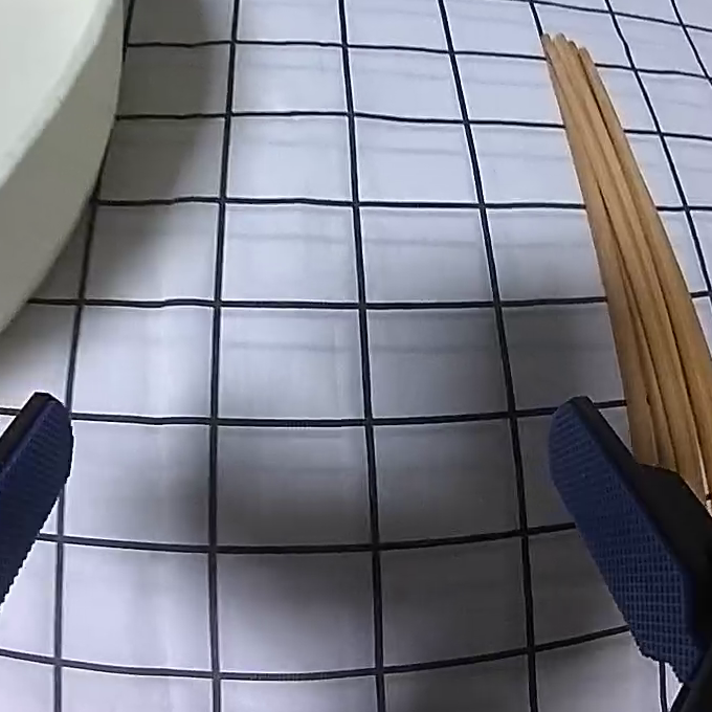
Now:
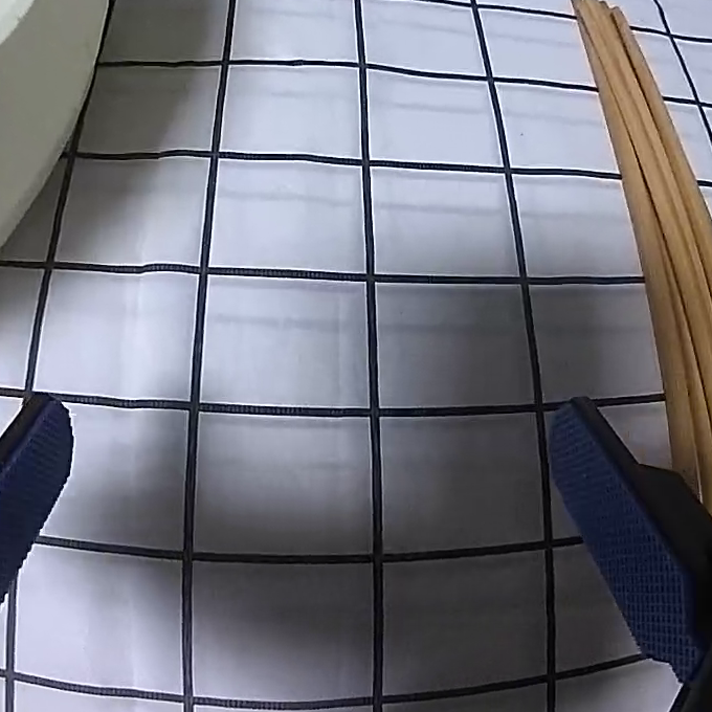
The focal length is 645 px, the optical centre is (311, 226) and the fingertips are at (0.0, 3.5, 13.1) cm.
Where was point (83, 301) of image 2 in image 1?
[111, 333]
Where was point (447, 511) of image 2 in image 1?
[435, 505]
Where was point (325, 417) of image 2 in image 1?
[326, 427]
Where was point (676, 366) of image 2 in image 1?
[636, 376]
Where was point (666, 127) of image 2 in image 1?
[627, 158]
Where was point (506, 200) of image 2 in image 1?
[481, 233]
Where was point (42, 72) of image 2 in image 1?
[76, 136]
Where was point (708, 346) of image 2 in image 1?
[665, 357]
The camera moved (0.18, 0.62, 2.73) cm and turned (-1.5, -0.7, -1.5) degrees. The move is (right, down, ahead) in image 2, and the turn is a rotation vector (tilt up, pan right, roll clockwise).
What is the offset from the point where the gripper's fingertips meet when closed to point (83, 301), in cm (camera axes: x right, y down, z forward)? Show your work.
Same point in image 1: (111, 333)
Lens distortion: small
Corrected for the turn = (111, 333) rotated by (1.5, 0.7, 1.5) degrees = (118, 310)
Shift in x = 118 - 83 = 35 px
Pixels from centre = 118 - 311 = -193 px
Depth = (focal length * move right - pixels from centre * move ahead) / shift = (645 * 0.18 - (-193) * 2.73) / 35 = (116.1 - (-526.89)) / 35 = 642.99 / 35 = 18.4 cm
Right of the camera: about -6.8 cm
Down from the camera: about 2.2 cm
Offset = (right, down, depth) - fingertips = (-6.8, 2.2, 18.4) - (0.0, 3.5, 13.1) = (-6.8, -1.3, 5.3) cm
Would the fingertips close on that exact spot? no
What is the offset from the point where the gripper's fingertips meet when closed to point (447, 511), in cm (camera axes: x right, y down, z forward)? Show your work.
Same point in image 1: (435, 505)
Lens distortion: significant, but it mostly cancels in the depth
Corrected for the turn = (435, 505) rotated by (1.5, 0.7, 1.5) degrees = (435, 489)
Shift in y = 489 - 511 = -22 px
Pixels from centre = 489 - 226 = 263 px
Depth = (focal length * move down - pixels from centre * move ahead) / shift = (645 * 0.62 - 263 * 2.73) / (-22) = (399.9 - 717.99) / (-22) = -318.09 / (-22) = 14.5 cm
Right of the camera: about 3.3 cm
Down from the camera: about 7.0 cm
Offset = (right, down, depth) - fingertips = (3.3, 7.0, 14.5) - (0.0, 3.5, 13.1) = (3.3, 3.5, 1.4) cm
Would the fingertips close on that exact spot? no
